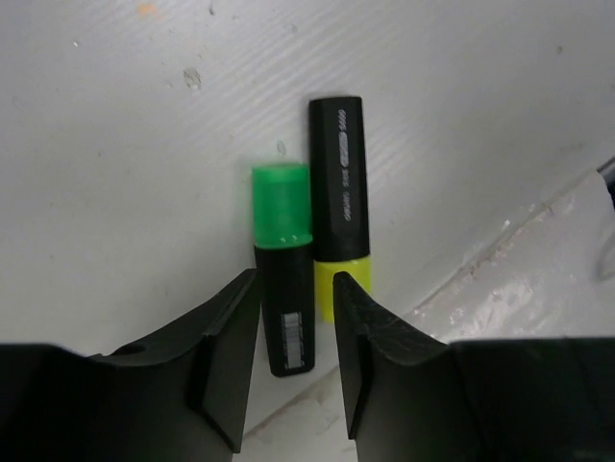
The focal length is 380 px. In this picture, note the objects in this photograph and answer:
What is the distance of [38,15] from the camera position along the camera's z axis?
13.5 cm

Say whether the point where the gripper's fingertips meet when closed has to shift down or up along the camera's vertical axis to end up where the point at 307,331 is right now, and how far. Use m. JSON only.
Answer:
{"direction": "down", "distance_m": 0.031}

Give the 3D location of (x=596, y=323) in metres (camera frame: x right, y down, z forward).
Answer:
(0.189, 0.058, 0.246)

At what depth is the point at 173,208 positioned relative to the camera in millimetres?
166

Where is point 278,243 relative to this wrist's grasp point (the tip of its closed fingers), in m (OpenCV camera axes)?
(-0.008, -0.013, 0.016)

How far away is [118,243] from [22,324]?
5.6cm

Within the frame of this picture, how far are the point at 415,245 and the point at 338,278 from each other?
0.275 ft

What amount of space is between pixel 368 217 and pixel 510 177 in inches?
3.43

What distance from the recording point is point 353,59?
165mm

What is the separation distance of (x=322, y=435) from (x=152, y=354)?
0.602ft

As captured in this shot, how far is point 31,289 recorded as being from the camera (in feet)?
0.531

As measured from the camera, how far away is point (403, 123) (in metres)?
0.179

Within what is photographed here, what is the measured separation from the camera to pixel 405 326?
8.9 cm

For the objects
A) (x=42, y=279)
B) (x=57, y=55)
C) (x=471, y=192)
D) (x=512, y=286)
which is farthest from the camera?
(x=512, y=286)

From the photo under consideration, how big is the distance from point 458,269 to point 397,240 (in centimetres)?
4.4

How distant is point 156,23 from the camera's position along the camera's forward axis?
0.473ft

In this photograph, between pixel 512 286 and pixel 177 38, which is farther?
pixel 512 286

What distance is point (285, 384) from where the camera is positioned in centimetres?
20.7

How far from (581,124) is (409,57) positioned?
0.109m

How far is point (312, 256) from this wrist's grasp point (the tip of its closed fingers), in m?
0.030

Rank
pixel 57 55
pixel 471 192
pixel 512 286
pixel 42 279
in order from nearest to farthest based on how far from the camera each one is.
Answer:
pixel 57 55 < pixel 42 279 < pixel 471 192 < pixel 512 286

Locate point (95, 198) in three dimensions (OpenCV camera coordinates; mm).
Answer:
(-90, -16, 157)

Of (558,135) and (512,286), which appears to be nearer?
(558,135)

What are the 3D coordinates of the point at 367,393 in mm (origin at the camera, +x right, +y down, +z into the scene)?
(9, 26, 62)

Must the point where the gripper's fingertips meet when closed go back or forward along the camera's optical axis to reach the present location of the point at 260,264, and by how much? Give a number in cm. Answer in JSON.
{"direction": "forward", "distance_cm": 2.1}

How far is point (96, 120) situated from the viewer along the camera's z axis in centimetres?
14.9

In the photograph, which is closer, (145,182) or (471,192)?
(145,182)
